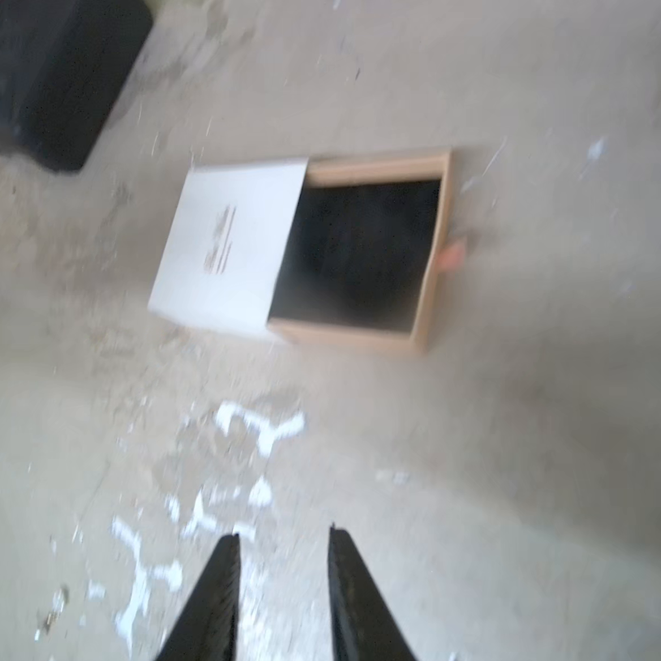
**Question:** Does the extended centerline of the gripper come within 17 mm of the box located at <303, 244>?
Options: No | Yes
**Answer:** No

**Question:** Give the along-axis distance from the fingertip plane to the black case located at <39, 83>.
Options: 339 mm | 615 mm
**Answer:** 339 mm

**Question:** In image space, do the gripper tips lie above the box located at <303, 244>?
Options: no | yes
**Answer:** no

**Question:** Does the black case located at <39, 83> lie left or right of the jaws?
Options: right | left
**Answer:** left

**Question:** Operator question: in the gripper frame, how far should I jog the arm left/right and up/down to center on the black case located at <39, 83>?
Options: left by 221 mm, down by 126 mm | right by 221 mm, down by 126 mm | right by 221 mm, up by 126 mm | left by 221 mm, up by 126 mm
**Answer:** left by 221 mm, up by 126 mm

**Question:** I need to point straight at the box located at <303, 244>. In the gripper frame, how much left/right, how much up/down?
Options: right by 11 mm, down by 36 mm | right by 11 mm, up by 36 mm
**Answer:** right by 11 mm, up by 36 mm

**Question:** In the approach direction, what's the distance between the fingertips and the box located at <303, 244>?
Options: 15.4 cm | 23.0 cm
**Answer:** 15.4 cm

